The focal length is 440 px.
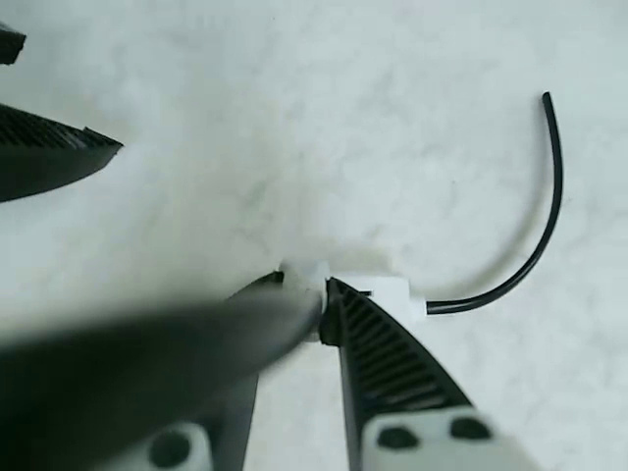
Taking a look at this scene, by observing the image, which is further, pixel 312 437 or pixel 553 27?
pixel 553 27

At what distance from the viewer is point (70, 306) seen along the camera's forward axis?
175mm

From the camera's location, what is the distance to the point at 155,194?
0.189 meters

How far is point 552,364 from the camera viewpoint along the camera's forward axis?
0.174 meters

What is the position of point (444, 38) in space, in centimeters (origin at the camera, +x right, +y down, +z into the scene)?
(6.4, -9.0, 21.0)

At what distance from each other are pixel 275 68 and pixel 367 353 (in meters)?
0.151

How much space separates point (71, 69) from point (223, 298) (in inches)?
5.08

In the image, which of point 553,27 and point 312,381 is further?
point 553,27

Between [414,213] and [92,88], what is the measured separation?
154mm

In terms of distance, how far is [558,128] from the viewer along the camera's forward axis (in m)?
0.199

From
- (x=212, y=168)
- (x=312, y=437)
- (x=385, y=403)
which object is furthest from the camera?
(x=212, y=168)

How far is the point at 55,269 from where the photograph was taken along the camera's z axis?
0.179m

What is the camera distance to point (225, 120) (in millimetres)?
200

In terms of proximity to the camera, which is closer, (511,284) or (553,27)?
(511,284)

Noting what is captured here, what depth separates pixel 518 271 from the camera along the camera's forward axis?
17.9 cm

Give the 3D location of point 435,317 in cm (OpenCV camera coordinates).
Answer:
(5.0, 3.5, 17.7)

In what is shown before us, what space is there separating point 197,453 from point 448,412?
4.4 centimetres

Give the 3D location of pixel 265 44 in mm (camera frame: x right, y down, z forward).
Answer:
(-20, -87, 211)

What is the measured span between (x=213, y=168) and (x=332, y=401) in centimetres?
10.7

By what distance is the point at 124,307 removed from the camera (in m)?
0.176

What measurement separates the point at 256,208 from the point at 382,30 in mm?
105

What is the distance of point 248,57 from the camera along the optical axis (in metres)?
0.210

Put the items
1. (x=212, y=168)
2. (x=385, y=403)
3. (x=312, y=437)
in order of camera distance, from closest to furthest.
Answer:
(x=385, y=403)
(x=312, y=437)
(x=212, y=168)
